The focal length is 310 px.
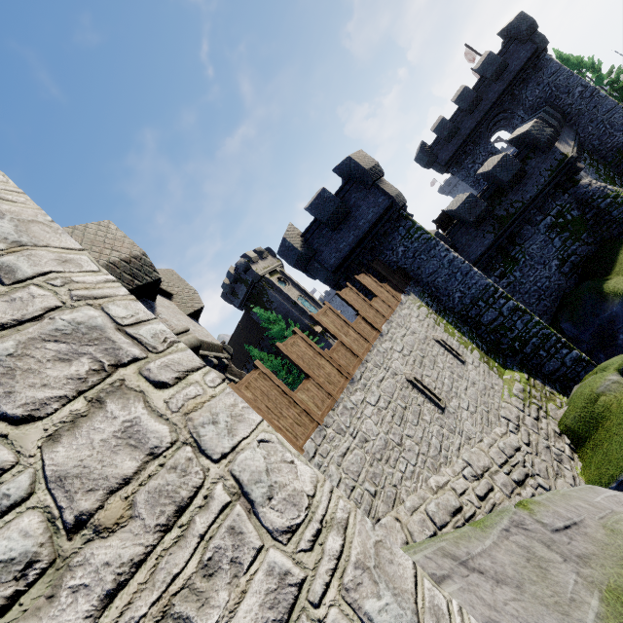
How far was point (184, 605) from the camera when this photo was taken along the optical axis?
1446 mm

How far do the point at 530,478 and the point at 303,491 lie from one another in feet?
34.7

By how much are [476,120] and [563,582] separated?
32.2m

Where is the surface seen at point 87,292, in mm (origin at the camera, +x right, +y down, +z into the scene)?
(-1647, -139, 2287)

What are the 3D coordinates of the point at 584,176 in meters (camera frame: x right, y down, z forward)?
(18.01, -8.89, 20.55)

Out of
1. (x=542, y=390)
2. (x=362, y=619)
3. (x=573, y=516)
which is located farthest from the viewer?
(x=542, y=390)

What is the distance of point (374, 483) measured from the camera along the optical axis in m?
7.14

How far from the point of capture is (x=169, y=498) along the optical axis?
1.69m

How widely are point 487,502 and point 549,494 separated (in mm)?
2791

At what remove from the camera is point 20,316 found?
1925mm

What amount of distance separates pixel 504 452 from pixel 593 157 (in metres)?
26.9

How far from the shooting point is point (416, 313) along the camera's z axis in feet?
45.1

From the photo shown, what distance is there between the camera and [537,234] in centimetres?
1983

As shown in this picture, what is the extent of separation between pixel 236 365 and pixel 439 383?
4486 centimetres

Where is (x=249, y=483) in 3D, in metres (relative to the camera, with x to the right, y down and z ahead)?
(-0.38, 1.07, 1.93)

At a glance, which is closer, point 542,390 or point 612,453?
point 612,453

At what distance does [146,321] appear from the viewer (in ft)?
8.09

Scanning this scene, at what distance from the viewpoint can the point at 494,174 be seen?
62.9ft

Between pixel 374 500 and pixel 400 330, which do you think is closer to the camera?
pixel 374 500

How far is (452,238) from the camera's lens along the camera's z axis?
20188 millimetres

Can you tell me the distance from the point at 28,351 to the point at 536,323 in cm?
1846

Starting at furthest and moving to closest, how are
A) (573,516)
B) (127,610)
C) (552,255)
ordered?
(552,255) > (573,516) > (127,610)
